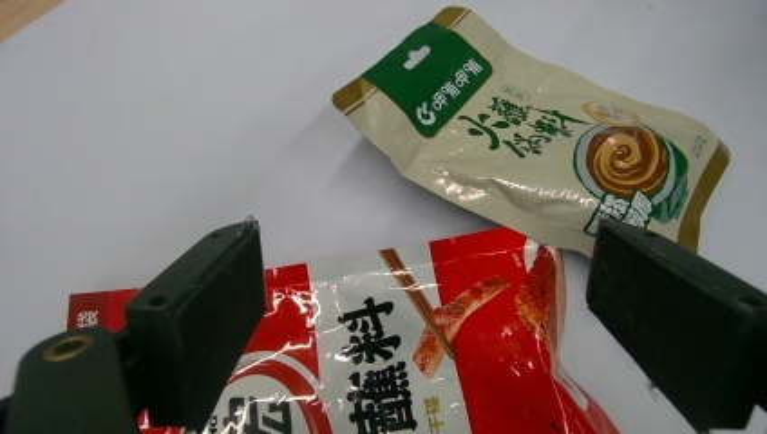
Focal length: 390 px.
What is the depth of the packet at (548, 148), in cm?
18.5
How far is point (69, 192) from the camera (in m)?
0.22
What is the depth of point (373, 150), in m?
0.22
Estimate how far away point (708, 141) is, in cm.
20.3
